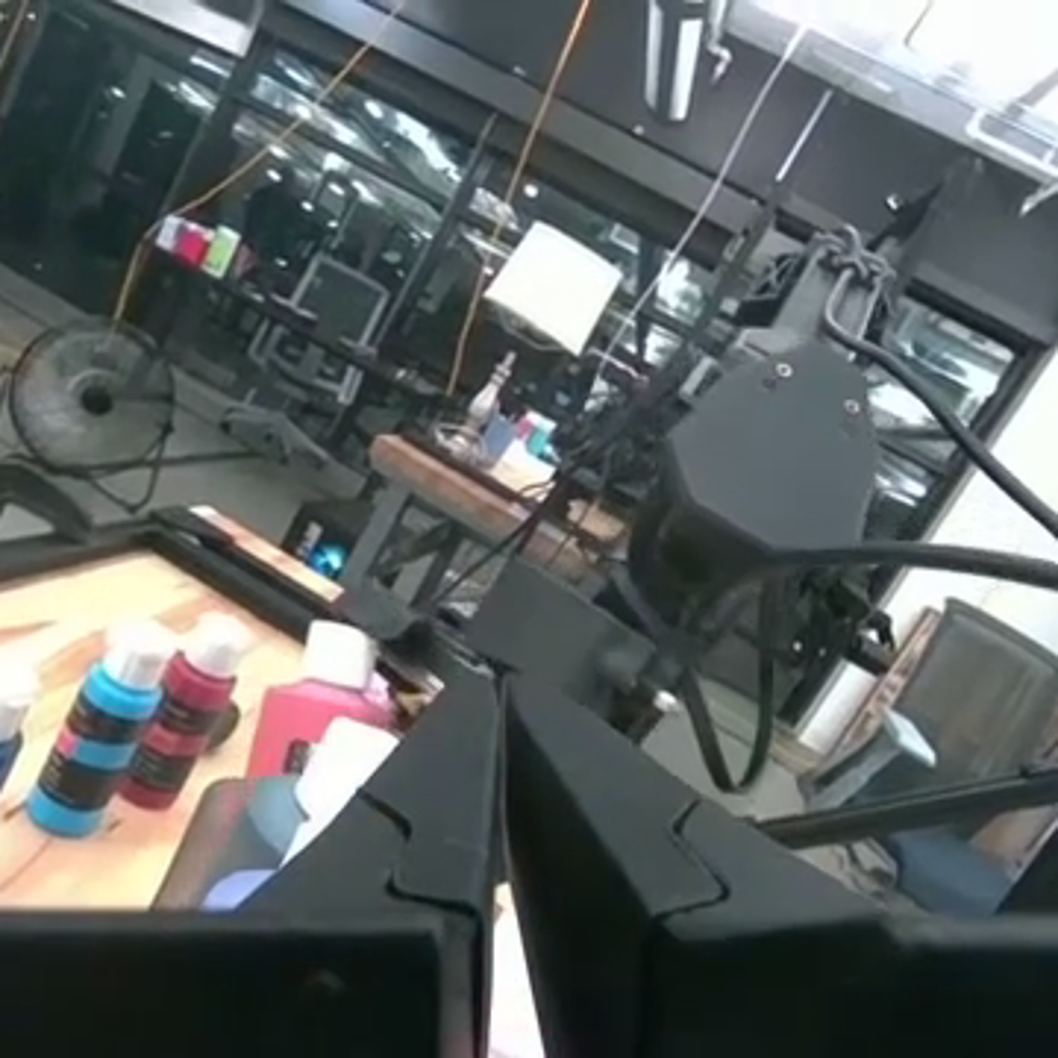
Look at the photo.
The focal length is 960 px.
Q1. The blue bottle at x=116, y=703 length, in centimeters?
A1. 10.3 cm

